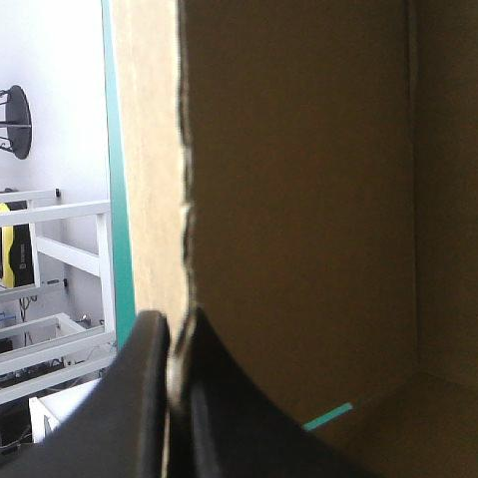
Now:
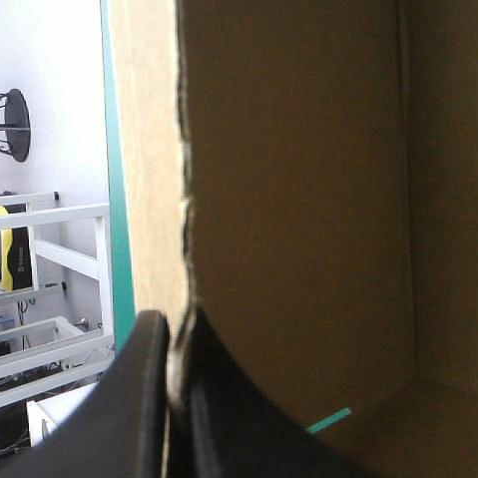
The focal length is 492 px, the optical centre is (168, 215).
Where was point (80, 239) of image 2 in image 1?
[81, 236]
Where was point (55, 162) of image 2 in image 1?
[56, 159]
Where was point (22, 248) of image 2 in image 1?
[23, 246]
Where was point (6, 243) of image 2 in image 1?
[8, 241]
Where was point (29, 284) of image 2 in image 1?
[31, 281]
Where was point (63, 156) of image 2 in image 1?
[64, 153]
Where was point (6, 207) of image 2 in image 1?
[8, 204]
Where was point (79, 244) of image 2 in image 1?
[80, 241]
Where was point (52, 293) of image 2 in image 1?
[54, 290]
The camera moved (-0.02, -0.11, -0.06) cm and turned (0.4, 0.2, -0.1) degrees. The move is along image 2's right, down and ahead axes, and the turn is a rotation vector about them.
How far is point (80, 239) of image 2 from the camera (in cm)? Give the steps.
Same point in image 1: (81, 236)
Lens distortion: small
Without the rotation = (81, 236) rotated by (-0.4, -0.2, 0.1) degrees = (79, 239)
Shift in x = 79 - 80 = -1 px, too small to triangulate
Estimated depth: about 270.3 cm
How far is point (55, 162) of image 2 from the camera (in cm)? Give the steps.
Same point in image 1: (56, 159)
Lens distortion: small
Without the rotation = (56, 159) rotated by (-0.4, -0.2, 0.1) degrees = (54, 162)
Shift in x = 54 - 55 = -1 px, too small to triangulate
Estimated depth: about 304.9 cm
